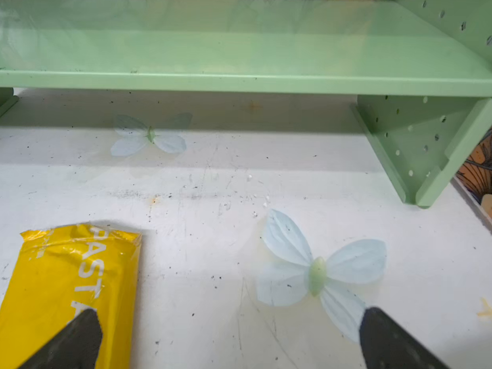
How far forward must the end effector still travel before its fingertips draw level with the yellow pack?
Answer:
0.069 m
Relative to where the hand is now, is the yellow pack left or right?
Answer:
Left
